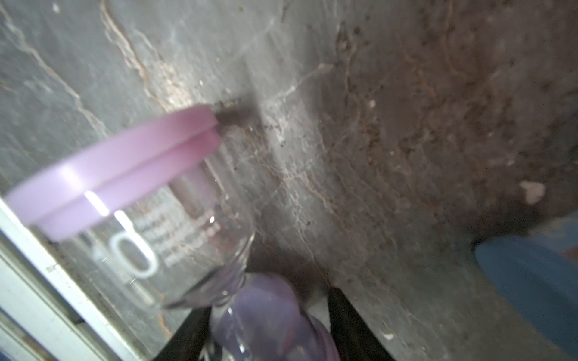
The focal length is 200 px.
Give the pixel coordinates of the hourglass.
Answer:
[188,250]

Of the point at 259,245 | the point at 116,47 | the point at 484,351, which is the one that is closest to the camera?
the point at 116,47

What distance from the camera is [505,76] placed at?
6.7cm

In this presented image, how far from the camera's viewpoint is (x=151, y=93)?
66 millimetres

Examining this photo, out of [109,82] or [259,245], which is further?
[259,245]

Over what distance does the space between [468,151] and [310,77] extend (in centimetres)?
6.5

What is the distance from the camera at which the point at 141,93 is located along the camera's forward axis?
65mm

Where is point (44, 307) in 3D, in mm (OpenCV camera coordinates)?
(-111, 56, 95)

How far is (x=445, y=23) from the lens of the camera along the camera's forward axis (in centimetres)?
6.1

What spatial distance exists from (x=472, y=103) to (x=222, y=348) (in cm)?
11.6

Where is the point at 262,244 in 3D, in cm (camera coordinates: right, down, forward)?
(-0.8, 2.5, 8.6)

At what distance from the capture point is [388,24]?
2.41 inches

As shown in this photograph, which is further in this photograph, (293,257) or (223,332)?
(293,257)

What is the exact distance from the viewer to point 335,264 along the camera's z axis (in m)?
0.091

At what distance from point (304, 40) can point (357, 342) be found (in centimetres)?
8.7

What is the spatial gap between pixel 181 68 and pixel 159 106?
0.014m

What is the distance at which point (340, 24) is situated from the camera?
0.199ft

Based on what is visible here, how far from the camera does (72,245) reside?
0.084 metres
